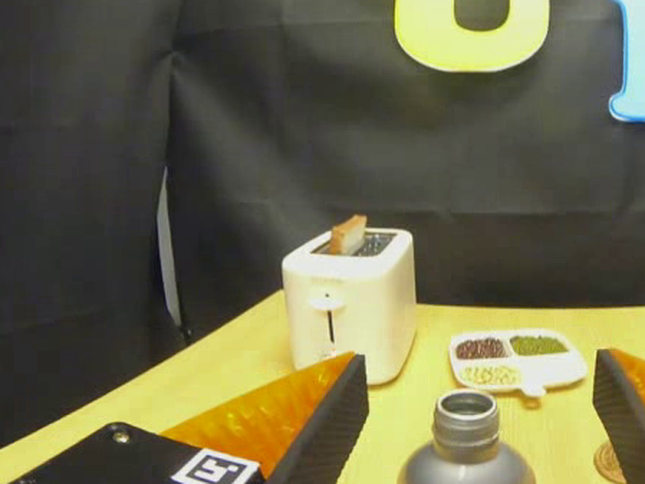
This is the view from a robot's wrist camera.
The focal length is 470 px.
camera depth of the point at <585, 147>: 0.625 m
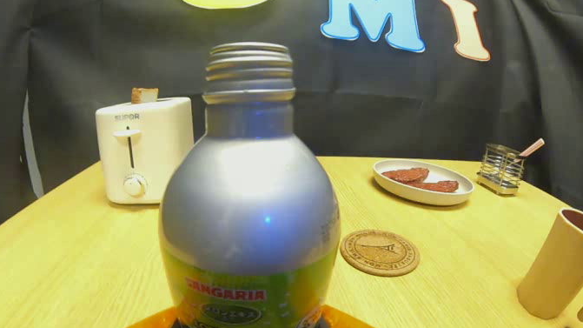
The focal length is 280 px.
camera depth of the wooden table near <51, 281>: 0.168 m
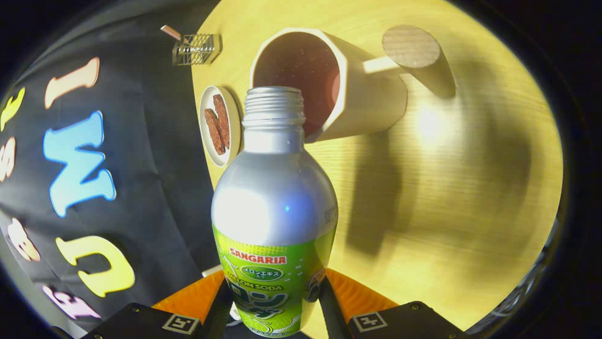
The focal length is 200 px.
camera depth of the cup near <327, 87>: 0.189 m
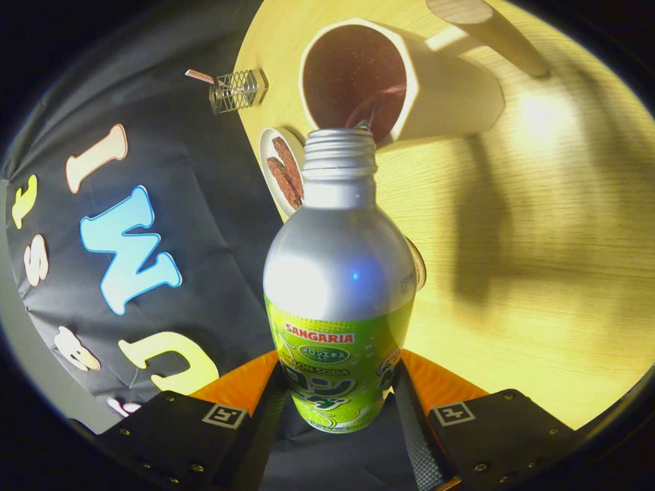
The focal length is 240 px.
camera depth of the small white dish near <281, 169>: 0.441 m
